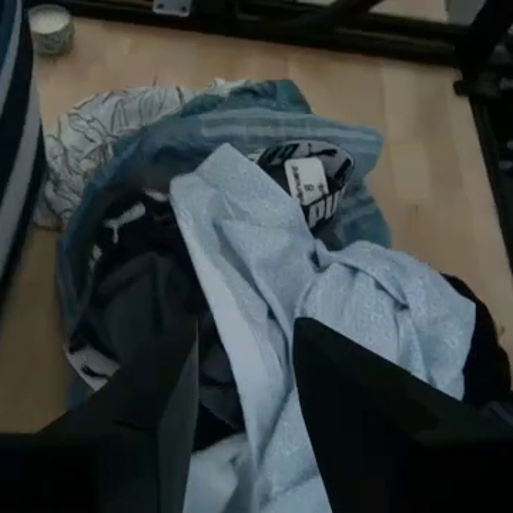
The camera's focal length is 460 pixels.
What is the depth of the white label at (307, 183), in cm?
38.0
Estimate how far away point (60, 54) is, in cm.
59.1
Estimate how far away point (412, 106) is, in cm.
59.8
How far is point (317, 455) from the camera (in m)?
0.091
